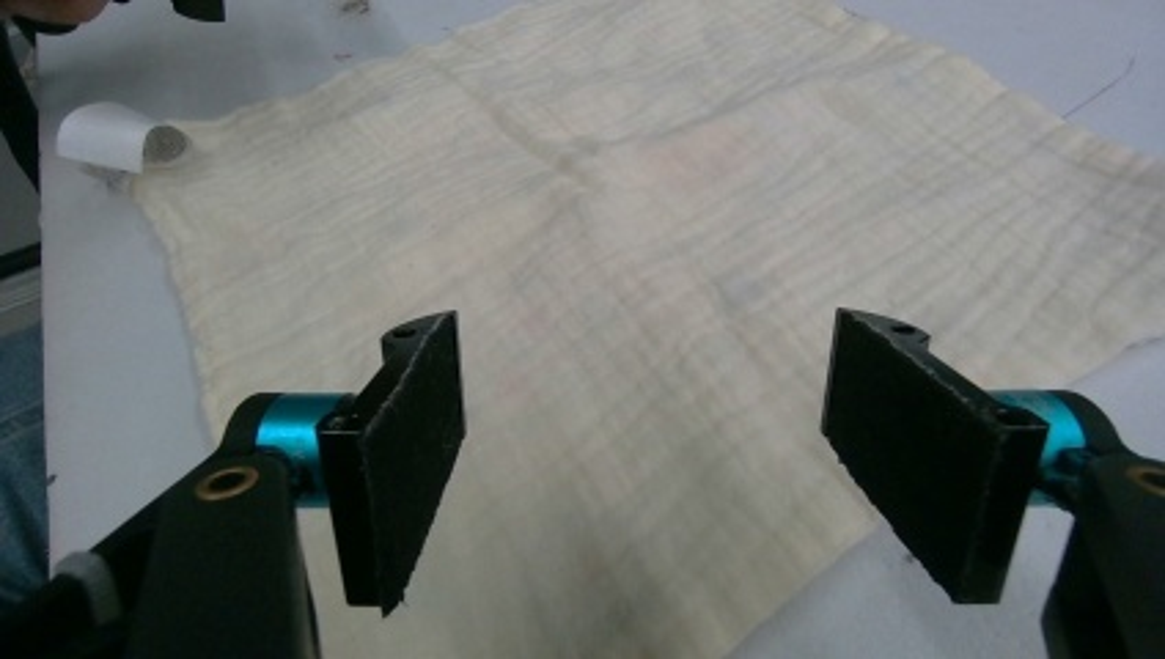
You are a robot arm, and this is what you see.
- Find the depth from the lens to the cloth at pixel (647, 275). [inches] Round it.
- Maybe 7 in.
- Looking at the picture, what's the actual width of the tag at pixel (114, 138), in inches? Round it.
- 1 in, roughly.
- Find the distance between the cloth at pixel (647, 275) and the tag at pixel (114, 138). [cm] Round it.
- Roughly 21 cm.
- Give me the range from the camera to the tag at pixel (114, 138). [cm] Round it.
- Maybe 23 cm.
